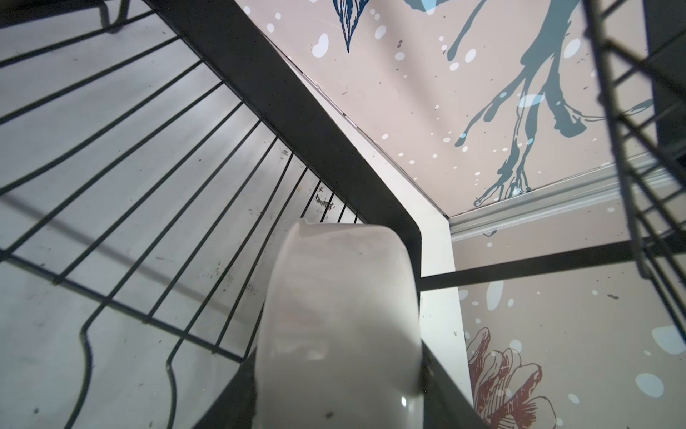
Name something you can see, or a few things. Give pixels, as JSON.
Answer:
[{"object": "white bowl", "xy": [333, 296]}]

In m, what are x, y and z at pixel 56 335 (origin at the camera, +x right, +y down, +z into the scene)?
(-0.123, 0.050, 0.104)

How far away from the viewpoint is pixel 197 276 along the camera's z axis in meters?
0.144

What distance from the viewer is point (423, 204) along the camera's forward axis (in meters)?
0.449

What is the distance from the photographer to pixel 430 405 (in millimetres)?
70

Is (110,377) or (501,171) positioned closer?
(110,377)

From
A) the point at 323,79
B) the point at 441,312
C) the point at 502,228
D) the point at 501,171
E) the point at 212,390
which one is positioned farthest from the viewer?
the point at 502,228

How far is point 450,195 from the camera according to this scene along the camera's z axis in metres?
0.510

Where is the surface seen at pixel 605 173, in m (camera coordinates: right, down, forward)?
(0.443, -0.058, 0.404)

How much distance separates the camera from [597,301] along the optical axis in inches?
14.33

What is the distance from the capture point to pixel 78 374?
10.5 centimetres

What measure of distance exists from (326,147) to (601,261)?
0.191 metres

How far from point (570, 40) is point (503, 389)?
0.480 metres

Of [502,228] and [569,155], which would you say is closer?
[569,155]

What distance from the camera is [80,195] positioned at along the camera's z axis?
11.8 centimetres

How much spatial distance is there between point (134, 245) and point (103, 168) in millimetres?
42

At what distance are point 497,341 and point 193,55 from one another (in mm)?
575

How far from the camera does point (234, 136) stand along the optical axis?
0.188m
